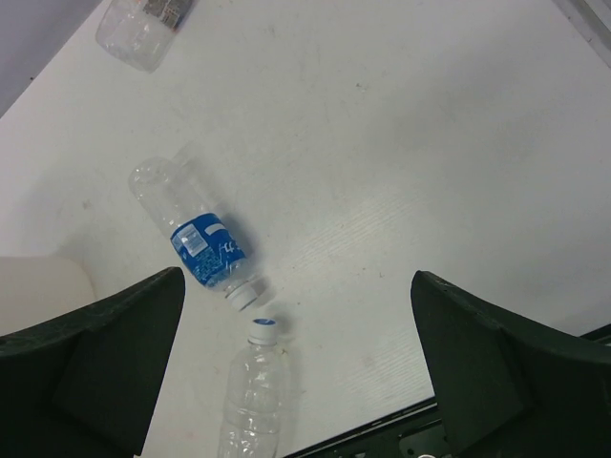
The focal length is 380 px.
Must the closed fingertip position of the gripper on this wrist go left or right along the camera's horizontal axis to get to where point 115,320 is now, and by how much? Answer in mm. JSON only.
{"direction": "left", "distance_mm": 45}

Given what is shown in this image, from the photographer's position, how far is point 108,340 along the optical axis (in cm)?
9.2

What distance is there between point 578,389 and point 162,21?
0.57 m

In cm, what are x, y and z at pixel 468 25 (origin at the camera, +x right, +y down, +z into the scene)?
(16.2, -19.9, 36.5)

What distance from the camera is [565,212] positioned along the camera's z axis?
333 mm

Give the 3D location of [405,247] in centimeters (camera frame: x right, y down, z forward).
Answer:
(10.5, 2.0, 38.7)

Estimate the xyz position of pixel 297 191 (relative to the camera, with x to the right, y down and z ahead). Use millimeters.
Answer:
(-7, -42, 435)

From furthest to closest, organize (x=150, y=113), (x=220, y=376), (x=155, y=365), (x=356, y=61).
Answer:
(x=150, y=113) → (x=220, y=376) → (x=356, y=61) → (x=155, y=365)

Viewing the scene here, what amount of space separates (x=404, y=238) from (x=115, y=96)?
46.3 centimetres

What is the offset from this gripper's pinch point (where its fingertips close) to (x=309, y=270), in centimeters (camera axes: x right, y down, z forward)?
(1.0, 3.0, 27.8)

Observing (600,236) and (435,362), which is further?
(600,236)

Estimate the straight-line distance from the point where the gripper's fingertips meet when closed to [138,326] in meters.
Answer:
0.06

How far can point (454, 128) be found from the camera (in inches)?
14.54

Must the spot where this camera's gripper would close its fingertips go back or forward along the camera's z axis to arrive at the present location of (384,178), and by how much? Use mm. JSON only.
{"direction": "forward", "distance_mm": 247}

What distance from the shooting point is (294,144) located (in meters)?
0.44

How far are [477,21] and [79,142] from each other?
56.6 centimetres

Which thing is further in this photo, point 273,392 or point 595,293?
point 273,392

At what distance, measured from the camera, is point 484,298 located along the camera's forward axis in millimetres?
358

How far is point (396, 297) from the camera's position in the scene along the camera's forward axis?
390mm

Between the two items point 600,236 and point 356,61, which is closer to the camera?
point 600,236

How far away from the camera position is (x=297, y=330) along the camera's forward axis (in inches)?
17.04

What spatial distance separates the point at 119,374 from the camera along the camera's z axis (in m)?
0.10

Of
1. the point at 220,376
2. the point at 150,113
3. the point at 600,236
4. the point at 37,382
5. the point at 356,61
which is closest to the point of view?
the point at 37,382

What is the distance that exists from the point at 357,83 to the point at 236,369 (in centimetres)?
36.2

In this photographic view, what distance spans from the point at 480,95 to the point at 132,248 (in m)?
0.48

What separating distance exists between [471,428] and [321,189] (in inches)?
13.47

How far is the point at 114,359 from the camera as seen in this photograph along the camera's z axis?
0.310 ft
